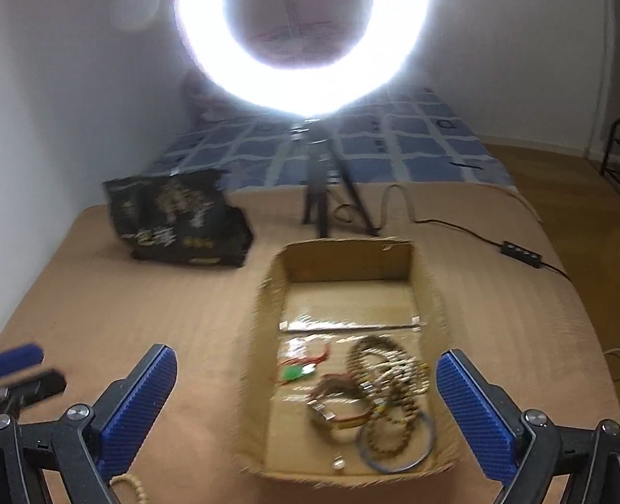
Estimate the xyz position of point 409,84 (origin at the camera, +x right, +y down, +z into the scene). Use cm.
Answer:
(49.7, -83.5, 136.3)

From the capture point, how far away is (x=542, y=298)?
341 mm

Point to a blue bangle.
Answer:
(396, 452)

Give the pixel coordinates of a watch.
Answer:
(334, 409)

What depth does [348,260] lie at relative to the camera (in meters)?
0.387

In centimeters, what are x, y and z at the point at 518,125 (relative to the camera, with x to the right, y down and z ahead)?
(119.4, -72.2, 141.2)

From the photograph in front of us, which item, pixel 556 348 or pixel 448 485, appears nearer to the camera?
pixel 448 485

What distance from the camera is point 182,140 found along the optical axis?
1.033 m

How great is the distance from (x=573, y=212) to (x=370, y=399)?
1346 millimetres

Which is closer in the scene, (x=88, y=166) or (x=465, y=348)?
(x=465, y=348)

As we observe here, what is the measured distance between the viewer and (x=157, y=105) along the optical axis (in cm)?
91.0

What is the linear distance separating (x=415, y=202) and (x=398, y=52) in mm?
314

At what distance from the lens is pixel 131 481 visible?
21.9cm

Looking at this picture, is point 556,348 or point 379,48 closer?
point 379,48

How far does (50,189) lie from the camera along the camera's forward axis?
1.730 ft

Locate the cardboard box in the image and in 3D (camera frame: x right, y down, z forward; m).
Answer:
(262,309), at (-0.049, 0.059, 0.319)

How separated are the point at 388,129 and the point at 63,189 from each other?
2.905ft

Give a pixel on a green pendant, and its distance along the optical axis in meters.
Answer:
(295, 373), 0.309 meters

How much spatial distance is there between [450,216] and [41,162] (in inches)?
33.22

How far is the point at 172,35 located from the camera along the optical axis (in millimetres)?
902

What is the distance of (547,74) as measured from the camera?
1.160 m
